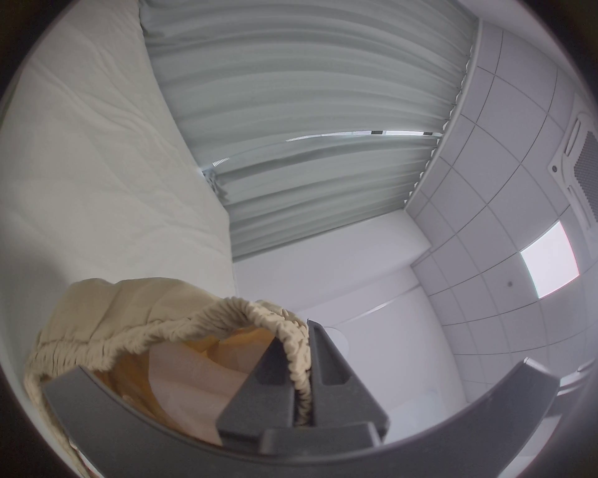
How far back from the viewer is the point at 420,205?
2.117 m

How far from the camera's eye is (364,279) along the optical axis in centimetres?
203.4

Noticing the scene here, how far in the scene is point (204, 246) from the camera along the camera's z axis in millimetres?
830

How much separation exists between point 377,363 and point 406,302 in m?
1.132

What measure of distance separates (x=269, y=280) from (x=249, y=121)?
5.700ft

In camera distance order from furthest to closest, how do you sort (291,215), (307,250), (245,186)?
(307,250) > (291,215) > (245,186)

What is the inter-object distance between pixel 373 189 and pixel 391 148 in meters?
0.567

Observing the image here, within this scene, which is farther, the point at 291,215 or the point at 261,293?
the point at 261,293

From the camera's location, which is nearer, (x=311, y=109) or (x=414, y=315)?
(x=311, y=109)

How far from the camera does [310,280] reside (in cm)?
204.1

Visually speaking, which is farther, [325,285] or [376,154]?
[325,285]

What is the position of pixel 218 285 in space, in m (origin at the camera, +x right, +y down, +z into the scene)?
(-0.463, 0.269, 0.859)

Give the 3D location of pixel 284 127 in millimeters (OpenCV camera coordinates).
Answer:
(-101, -779, 987)

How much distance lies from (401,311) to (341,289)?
51.88 inches

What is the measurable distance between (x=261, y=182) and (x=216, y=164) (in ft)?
1.295

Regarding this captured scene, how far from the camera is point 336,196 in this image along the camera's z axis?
1726 millimetres

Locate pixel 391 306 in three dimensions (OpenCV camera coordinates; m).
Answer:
(1.538, 1.113, 2.338)

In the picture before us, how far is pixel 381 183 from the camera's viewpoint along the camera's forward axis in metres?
1.757

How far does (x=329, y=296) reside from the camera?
84.65 inches

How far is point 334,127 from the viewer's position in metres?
1.074

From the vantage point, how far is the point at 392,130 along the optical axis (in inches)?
47.06

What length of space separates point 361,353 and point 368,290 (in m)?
0.999

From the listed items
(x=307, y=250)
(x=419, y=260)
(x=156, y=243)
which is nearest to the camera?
(x=156, y=243)
